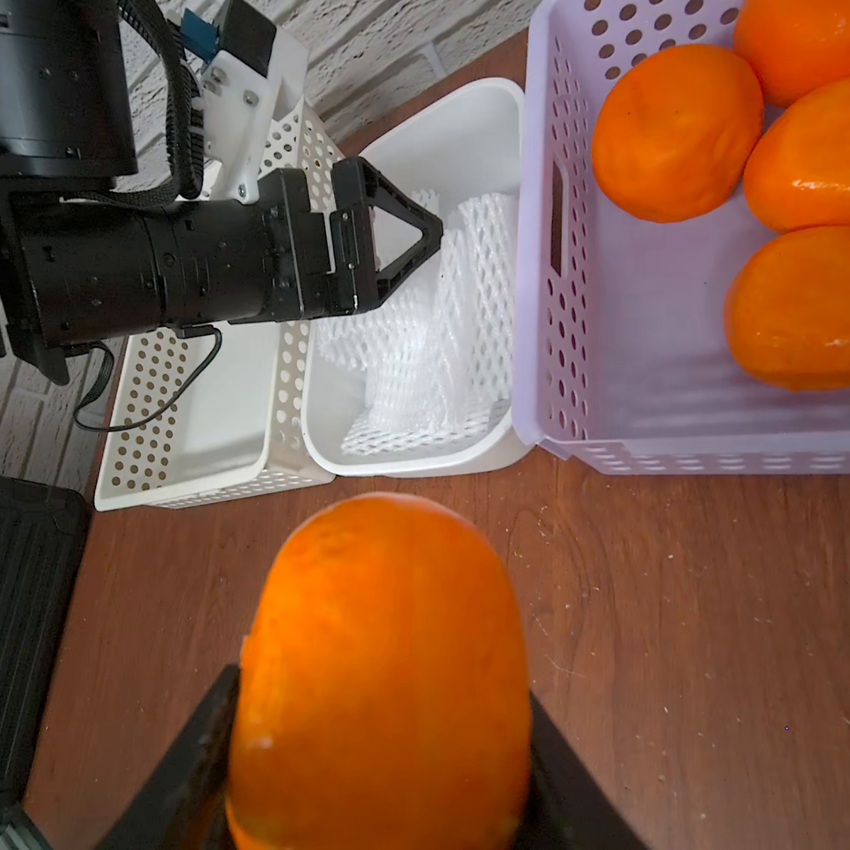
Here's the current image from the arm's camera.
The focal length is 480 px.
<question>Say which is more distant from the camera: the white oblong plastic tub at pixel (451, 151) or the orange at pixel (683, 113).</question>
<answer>The white oblong plastic tub is the more distant one.</answer>
